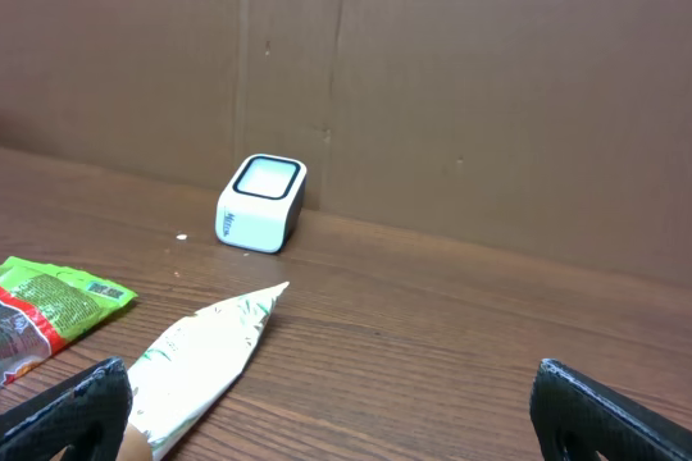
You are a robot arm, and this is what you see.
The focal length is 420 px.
If the camera wanted to lean toward the white tube, which way would it lean, left or right?
Answer: left
Which piece, left or right, would the white tube land in if the picture were sliced top to bottom at a point between the white tube and the green packet at (3,318)?
Answer: right
